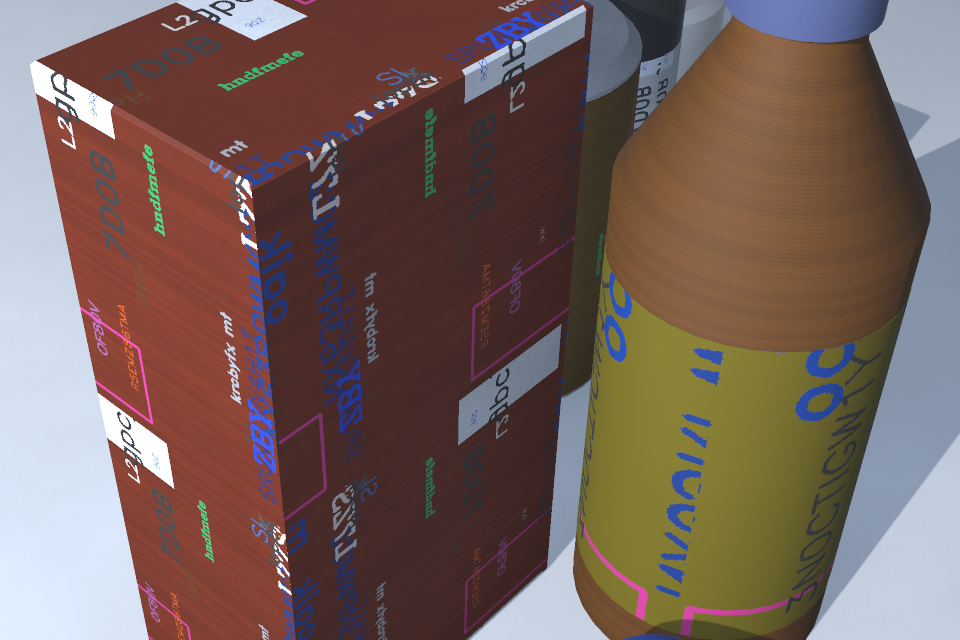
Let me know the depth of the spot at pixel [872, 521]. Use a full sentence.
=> The distance from the camera to the spot at pixel [872, 521] is 37.7 cm.
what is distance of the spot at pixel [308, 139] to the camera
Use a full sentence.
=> From the viewpoint of this photo, the spot at pixel [308, 139] is 21.8 cm away.
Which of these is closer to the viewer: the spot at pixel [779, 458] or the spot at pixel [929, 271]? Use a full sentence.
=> Comparing the spot at pixel [779, 458] and the spot at pixel [929, 271], the smaller distance from the camera belongs to the spot at pixel [779, 458].
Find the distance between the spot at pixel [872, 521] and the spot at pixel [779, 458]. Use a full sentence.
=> The estimated distance from the spot at pixel [779, 458] to the spot at pixel [872, 521] is 10.3 cm.
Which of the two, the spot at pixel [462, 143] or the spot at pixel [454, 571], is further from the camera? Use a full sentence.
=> Of the spot at pixel [462, 143] and the spot at pixel [454, 571], the more distant from the viewpoint is the spot at pixel [454, 571].
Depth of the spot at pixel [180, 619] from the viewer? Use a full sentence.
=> From the lens, the spot at pixel [180, 619] is about 31.5 cm away.
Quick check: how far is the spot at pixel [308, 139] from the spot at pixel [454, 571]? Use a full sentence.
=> distance from the spot at pixel [308, 139] to the spot at pixel [454, 571] is roughly 13.5 cm
